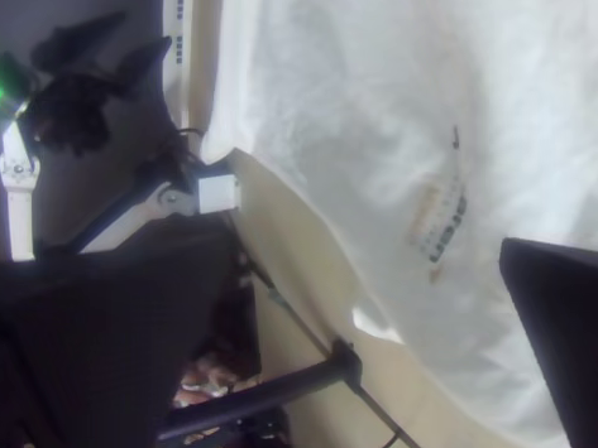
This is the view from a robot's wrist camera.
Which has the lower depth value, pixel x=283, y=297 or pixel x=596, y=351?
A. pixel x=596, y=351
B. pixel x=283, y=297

A

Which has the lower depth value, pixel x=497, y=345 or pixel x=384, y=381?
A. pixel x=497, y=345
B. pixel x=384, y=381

A

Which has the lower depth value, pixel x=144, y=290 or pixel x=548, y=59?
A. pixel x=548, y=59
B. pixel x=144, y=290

B

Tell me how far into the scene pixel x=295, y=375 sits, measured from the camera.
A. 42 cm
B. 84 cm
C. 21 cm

A

